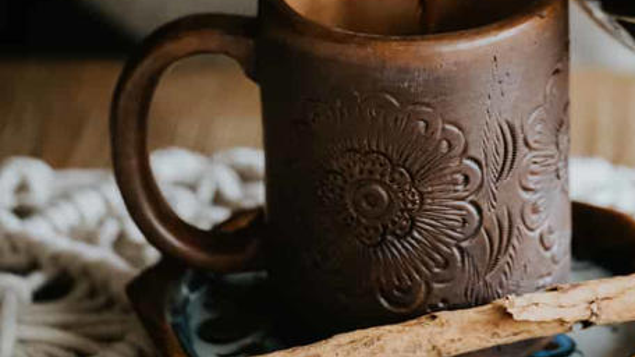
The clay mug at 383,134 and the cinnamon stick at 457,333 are 5.8 cm apart.
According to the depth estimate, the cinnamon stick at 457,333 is 63.8 cm from the camera.
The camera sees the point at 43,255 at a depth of 72.8 cm.
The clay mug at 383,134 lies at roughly 63.4 cm from the camera.
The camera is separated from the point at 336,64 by 63.2 cm.
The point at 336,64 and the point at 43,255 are 15.4 cm apart.
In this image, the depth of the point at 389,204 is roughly 64.0 cm.
